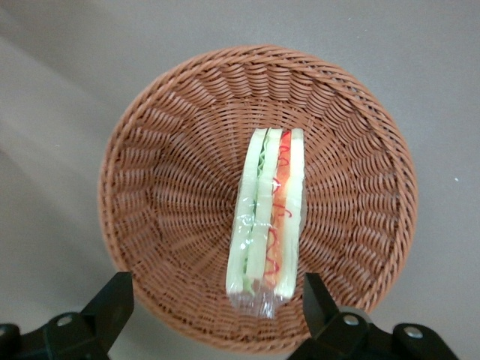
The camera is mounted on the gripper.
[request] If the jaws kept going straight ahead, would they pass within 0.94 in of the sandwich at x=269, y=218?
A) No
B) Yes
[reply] A
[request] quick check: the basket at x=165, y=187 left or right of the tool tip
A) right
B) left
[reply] B
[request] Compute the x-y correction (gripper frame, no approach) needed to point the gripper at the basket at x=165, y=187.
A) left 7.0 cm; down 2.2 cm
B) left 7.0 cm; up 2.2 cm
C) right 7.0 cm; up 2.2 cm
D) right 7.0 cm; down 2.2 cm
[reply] B
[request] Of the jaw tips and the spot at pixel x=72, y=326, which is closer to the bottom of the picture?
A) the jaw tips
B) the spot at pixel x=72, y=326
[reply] B
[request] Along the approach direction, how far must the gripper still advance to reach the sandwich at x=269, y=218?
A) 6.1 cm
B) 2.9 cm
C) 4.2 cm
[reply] A
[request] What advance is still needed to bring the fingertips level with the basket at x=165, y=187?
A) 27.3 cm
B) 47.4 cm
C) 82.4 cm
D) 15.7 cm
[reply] D
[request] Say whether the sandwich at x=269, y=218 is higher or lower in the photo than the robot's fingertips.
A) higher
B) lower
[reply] A
